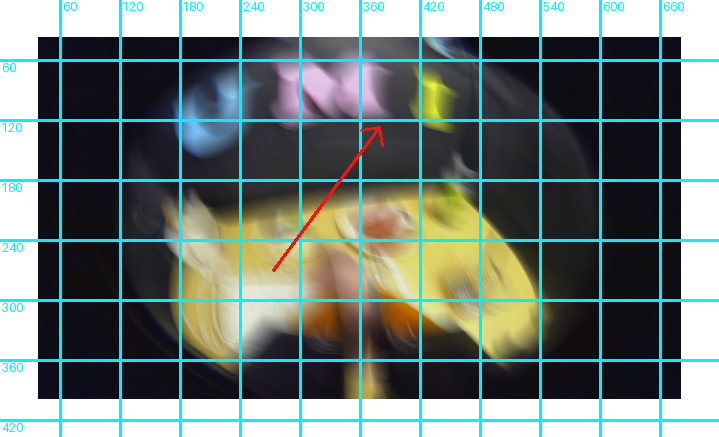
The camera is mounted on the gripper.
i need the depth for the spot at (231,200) ~18.1 inches.
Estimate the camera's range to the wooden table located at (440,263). ~14.1 inches.
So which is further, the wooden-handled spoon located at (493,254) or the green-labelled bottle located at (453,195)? The green-labelled bottle.
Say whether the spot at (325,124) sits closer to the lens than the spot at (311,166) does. Yes.
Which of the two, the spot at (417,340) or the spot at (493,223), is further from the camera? The spot at (493,223).
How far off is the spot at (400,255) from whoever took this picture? ~15.1 inches.
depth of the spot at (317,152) ~18.7 inches.
